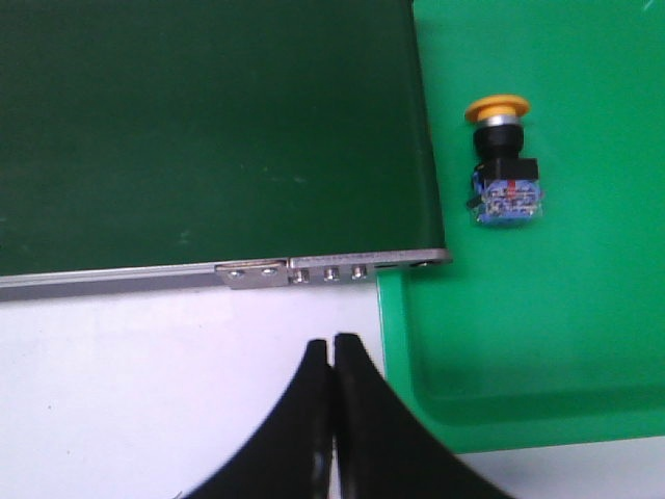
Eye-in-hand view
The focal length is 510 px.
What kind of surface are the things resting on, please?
A white tabletop

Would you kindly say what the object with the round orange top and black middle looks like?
It looks like a small push-button switch or similar electrical part.

I want to know how far the point at <501, 160> is from the camera.
30.1 cm

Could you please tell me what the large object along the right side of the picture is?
A green tray

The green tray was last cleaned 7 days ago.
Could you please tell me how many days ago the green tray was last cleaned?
7 days ago

